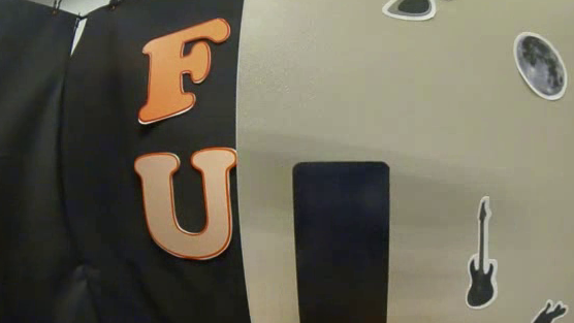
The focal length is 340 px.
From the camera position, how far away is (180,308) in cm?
88.2

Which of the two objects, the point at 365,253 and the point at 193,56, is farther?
the point at 193,56

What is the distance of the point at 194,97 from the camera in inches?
34.02

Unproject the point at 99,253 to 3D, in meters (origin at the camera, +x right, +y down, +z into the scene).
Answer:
(-0.619, 0.299, 0.939)

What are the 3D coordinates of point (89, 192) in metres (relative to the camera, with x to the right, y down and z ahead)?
(-0.649, 0.080, 0.969)

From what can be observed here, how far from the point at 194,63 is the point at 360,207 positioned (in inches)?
34.31

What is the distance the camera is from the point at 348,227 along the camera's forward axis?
11.0cm

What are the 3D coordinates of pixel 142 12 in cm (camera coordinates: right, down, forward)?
(-50.8, -60.4, 98.2)

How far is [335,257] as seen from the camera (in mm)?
109

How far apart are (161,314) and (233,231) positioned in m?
0.448

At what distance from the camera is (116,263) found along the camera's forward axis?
37.56 inches

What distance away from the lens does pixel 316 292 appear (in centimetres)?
10.8

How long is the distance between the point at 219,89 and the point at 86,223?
633mm

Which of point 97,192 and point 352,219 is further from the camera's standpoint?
point 97,192

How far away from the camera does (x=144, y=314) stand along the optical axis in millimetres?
931

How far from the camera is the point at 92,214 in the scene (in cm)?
95.8

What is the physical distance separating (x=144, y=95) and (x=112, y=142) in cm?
19.4

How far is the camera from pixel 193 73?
0.867 metres

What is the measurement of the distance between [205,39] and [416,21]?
827 millimetres

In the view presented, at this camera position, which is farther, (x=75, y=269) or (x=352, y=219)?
(x=75, y=269)

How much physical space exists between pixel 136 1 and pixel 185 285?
1.107m
